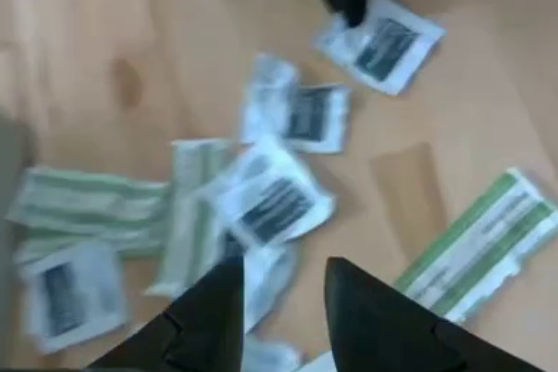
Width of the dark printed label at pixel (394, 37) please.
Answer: I'd estimate 1.9 centimeters.
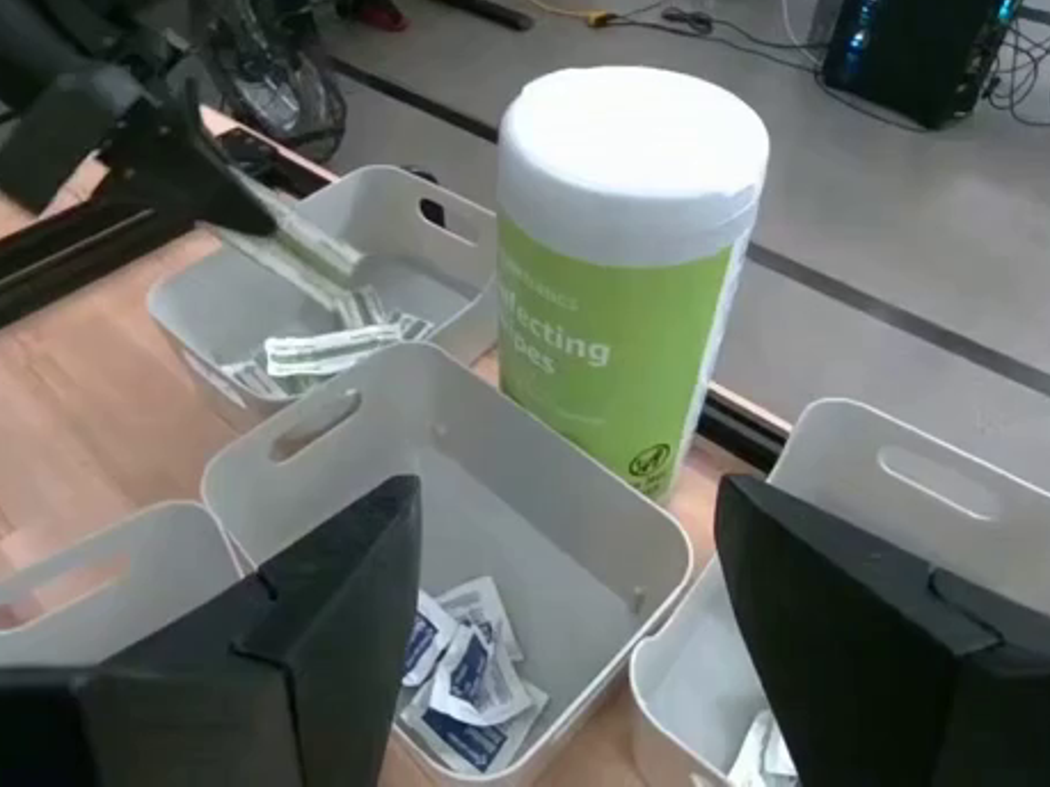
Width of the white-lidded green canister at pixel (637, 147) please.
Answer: I'd estimate 9.9 centimeters.
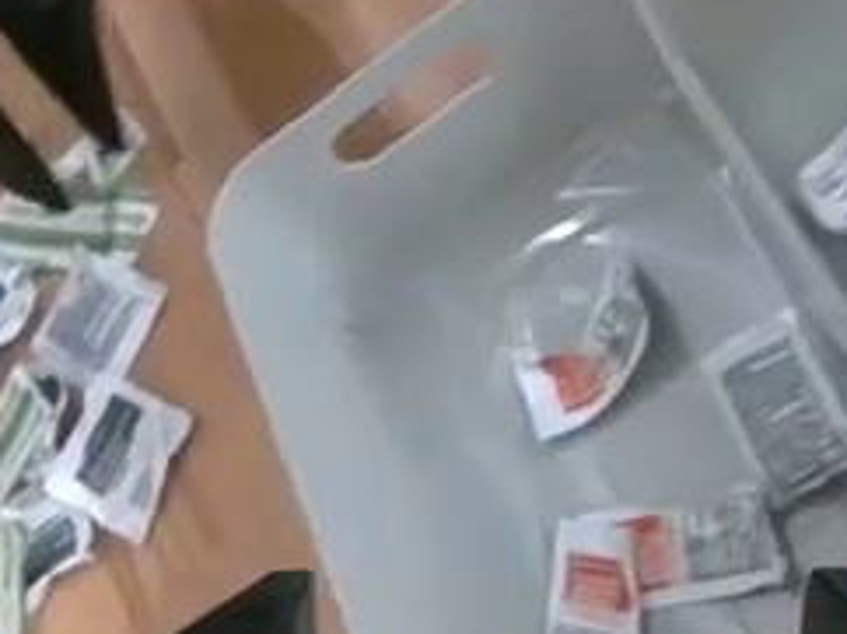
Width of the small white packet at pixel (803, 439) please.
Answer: I'd estimate 2.9 centimeters.
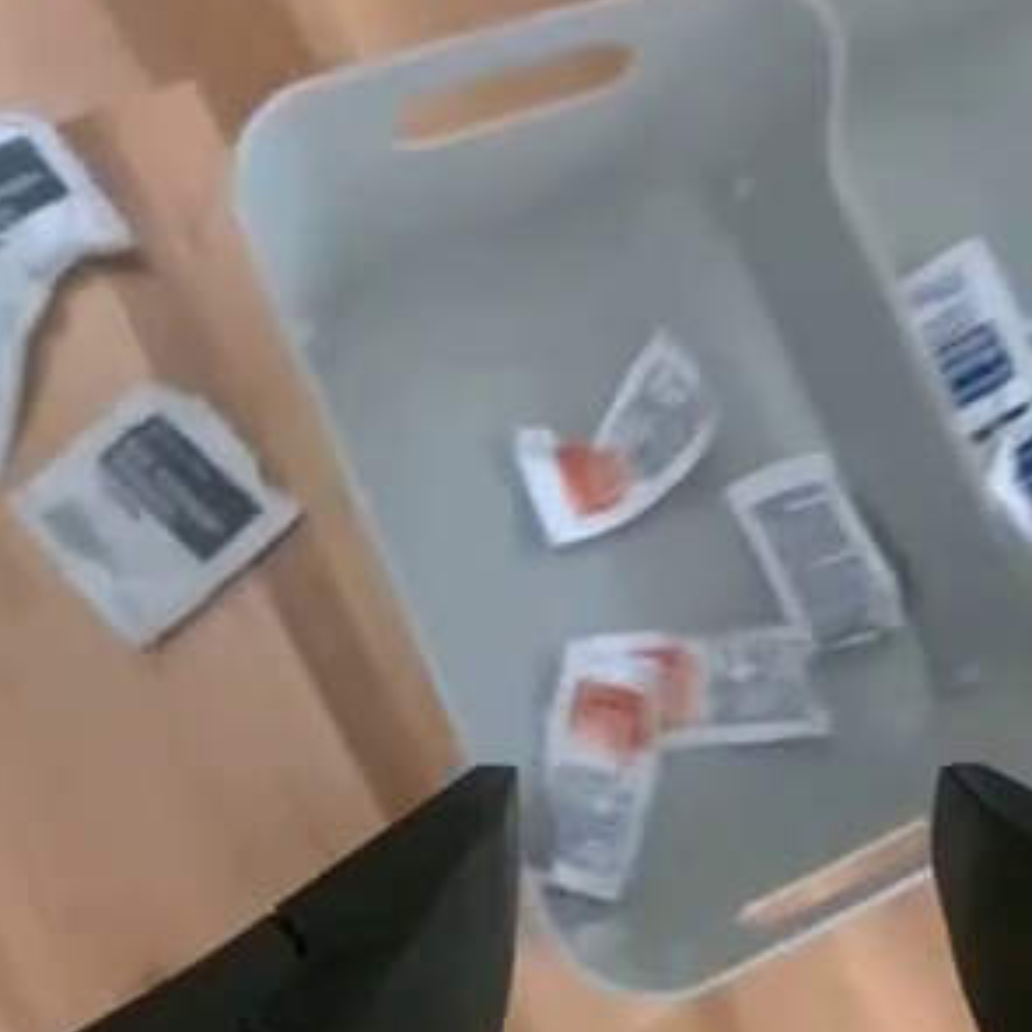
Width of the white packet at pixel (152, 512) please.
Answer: I'd estimate 5.3 centimeters.
